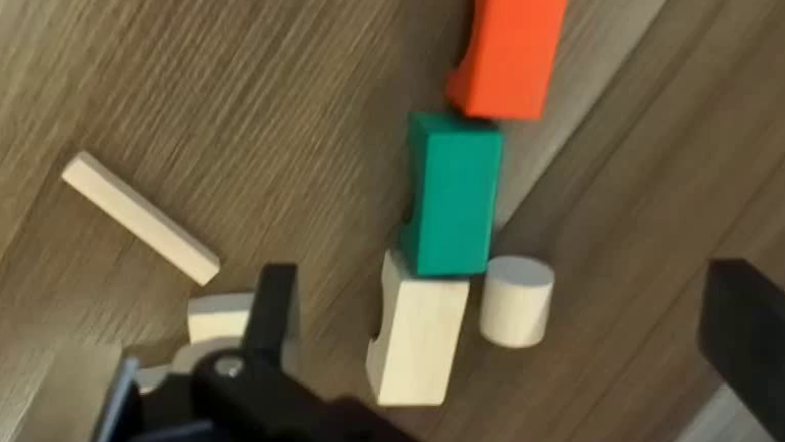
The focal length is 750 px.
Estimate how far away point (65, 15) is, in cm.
26.6
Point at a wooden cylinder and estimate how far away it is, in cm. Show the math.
Location: (516, 300)
Edge pixels: (507, 347), (523, 256)
Size in pixels = sqrt((523 - 507)^2 + (347 - 256)^2) = 92 px
Physical size ≈ 4.1 cm
Depth = focal length * physical size / size in pixels = 750 * 4.1 / 92 = 33.4 cm
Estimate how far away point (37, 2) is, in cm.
26.3
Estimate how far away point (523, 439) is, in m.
0.389
